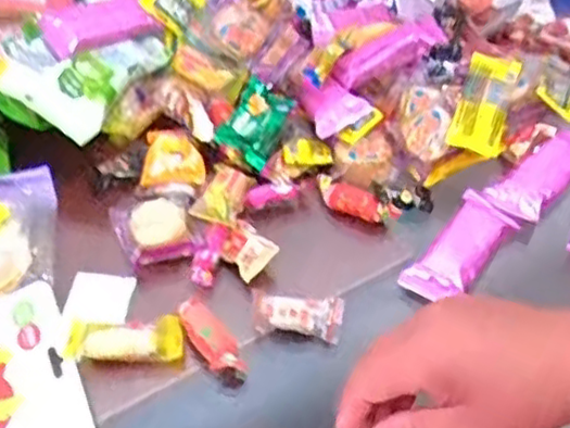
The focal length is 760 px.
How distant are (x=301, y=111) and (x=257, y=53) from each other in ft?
0.19

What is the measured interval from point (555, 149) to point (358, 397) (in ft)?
0.90

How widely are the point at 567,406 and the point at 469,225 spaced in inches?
7.15

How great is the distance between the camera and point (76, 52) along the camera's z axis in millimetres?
567

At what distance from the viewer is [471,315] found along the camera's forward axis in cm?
38.9

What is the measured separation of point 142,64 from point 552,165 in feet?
1.06

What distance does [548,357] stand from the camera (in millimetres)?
374

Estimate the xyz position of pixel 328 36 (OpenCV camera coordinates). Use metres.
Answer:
(0.036, -0.145, 0.619)

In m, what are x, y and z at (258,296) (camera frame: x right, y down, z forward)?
(-0.017, 0.053, 0.494)

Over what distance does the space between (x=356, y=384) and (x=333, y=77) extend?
0.882ft

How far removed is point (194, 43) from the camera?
604 mm

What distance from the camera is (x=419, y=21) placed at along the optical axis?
613 mm

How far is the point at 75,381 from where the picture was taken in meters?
0.46

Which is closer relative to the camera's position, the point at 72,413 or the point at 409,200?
the point at 72,413

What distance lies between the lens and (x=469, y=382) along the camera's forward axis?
37.5 centimetres

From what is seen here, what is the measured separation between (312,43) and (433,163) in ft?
0.48

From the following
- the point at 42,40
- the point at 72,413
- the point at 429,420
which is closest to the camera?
the point at 429,420

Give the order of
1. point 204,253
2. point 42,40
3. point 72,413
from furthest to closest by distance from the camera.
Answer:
point 42,40 → point 204,253 → point 72,413

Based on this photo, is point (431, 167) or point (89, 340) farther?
point (431, 167)

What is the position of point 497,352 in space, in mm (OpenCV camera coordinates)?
(106, 69, 374)

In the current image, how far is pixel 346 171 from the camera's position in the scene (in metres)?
0.56

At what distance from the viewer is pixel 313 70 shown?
0.57 meters
